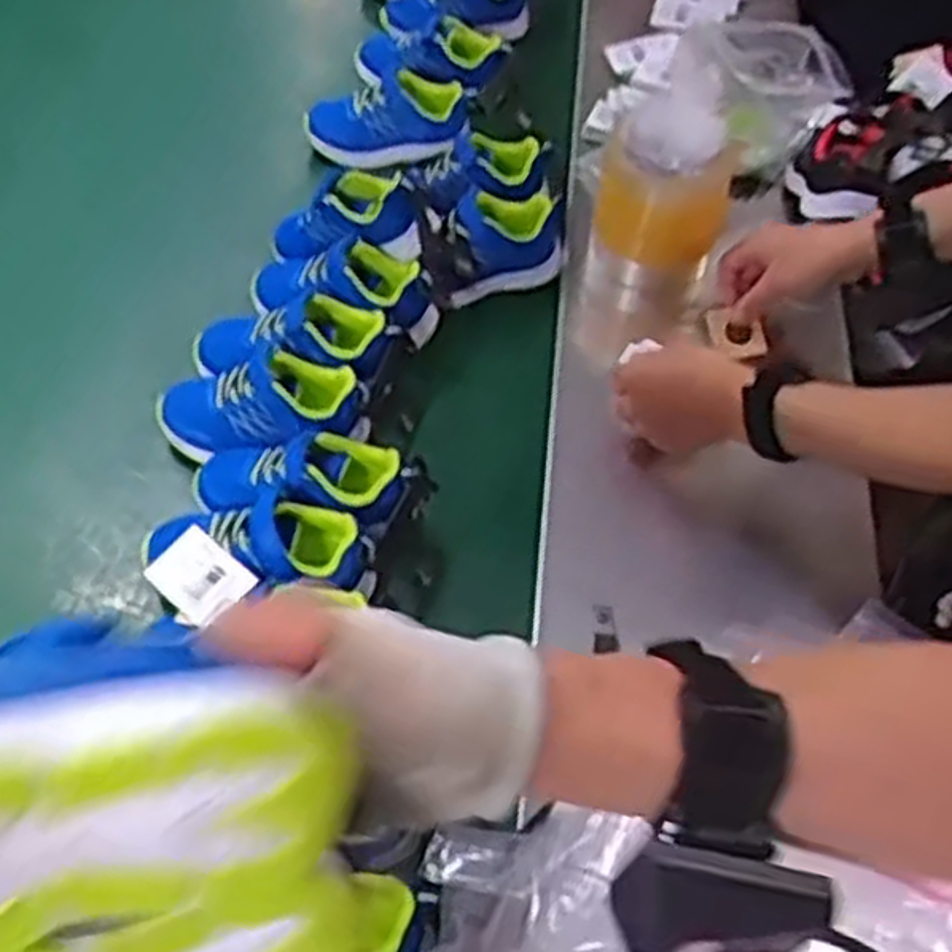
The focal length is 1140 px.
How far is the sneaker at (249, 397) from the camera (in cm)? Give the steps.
Edges: (155, 420), (358, 379)
True span parallel to the image plane: about 17.0 cm
Span in the image = sqrt((358 - 155)^2 + (420 - 379)^2) = 207 px
Distance from the camera = focal length * true span / span in the image = 1140 * 17.0 / 207 = 93.6 cm
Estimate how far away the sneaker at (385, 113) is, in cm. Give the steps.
Edges: (314, 150), (464, 91)
True span parallel to the image plane: about 17.0 cm
Span in the image = sqrt((464 - 314)^2 + (150 - 91)^2) = 161 px
Distance from the camera = focal length * true span / span in the image = 1140 * 17.0 / 161 = 120.4 cm
